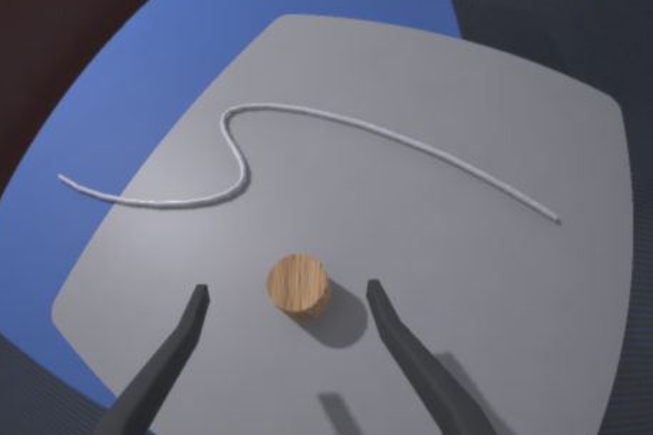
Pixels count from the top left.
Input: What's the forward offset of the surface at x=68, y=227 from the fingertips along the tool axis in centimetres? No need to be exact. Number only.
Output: 13
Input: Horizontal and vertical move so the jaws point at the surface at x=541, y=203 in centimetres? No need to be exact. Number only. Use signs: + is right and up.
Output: +16, +3
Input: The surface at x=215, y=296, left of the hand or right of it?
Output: left
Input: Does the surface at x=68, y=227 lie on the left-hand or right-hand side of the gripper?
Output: left
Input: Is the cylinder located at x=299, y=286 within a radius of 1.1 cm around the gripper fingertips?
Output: no
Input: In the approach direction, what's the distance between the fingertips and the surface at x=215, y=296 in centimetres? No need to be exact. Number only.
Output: 5
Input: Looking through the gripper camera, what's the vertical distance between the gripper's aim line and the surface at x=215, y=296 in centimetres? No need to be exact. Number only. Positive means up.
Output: -4
